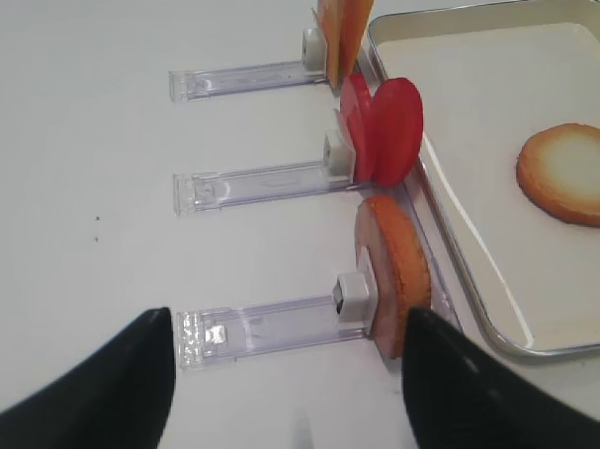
Q: Left or right of the gripper: the tomato slice located at column 396, row 103?
a: left
b: right
A: b
Q: In the wrist cam, what up/down offset separates the end effector's pointing axis from the tomato slice located at column 396, row 103? Use m.
A: 0.016 m up
Q: How far ahead of your fingertips is the tomato slice located at column 396, row 103, counting only the way the gripper faces?
a: 0.262 m
b: 0.400 m
c: 0.613 m
d: 0.171 m
A: a
